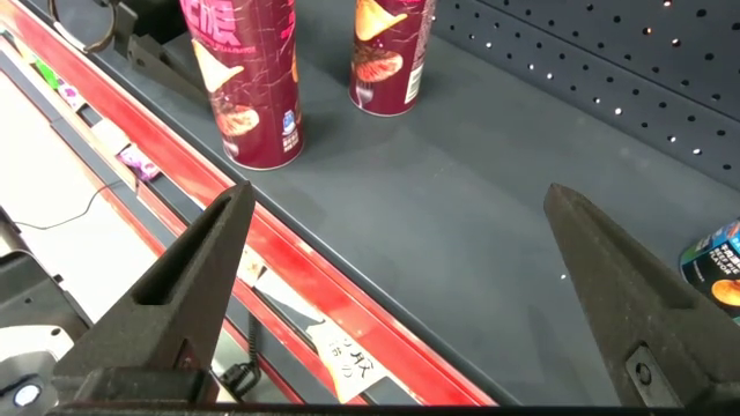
If you measured from the camera, would pixel (696, 190) or pixel (650, 322) be closer?
pixel (650, 322)
What's the distance from my viewpoint to pixel (36, 303)? A rough figure will do.
361 mm
Estimate depth: pixel (638, 195). A rough figure will do.
311 mm
how far away is pixel (730, 96) from the camera in this shot
A rough figure will do.
300 mm
Along the viewing direction, how far away is pixel (568, 87)? A rough figure will do.
371 mm
I want to know how far pixel (547, 269) is from the camera. A rough figure will do.
262 mm
Give an estimate of the distance between pixel (650, 322) and pixel (36, 303). A rough figure will do.
473 mm
